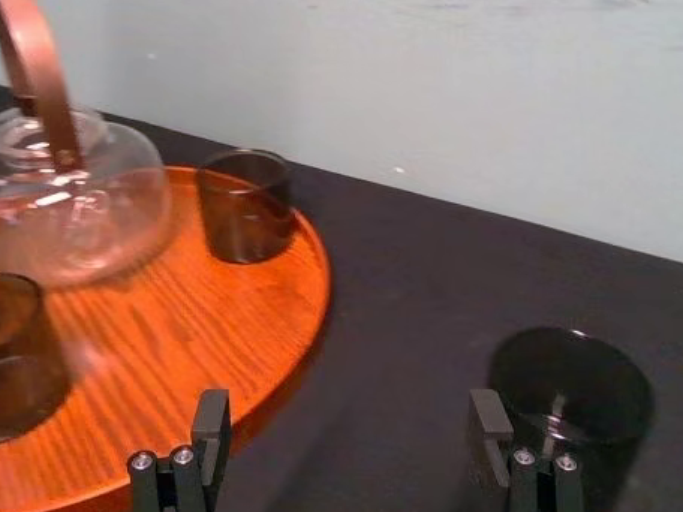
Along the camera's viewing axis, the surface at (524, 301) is 15.0 in out.
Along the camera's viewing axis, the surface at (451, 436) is 11.6 in out.
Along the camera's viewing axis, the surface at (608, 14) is 14.8 in out.
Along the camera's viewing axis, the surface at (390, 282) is 15.8 in out.
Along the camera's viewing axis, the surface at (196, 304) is 14.9 in out.
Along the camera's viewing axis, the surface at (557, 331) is 10.6 in out.
